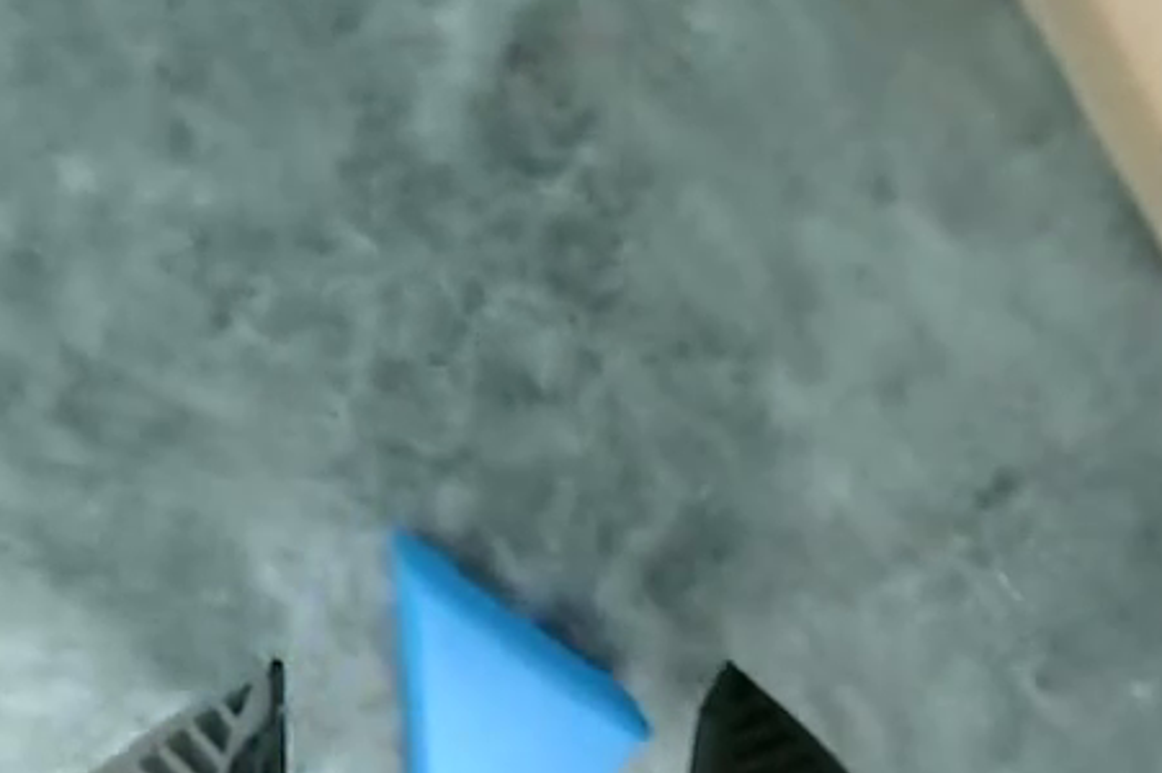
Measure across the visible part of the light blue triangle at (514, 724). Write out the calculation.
Actual size ≈ 2.4 cm
Opposite edges: (406, 731), (643, 716)
Size in pixels = sqrt((643 - 406)^2 + (731 - 716)^2) = 237 px
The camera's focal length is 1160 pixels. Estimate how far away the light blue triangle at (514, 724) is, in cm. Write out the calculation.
Depth = focal length * actual size / size in pixels = 1160 * 2.4 / 237 = 11.7 cm
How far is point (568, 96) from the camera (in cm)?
9.5
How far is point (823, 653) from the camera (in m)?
0.124
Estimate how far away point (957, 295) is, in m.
0.106
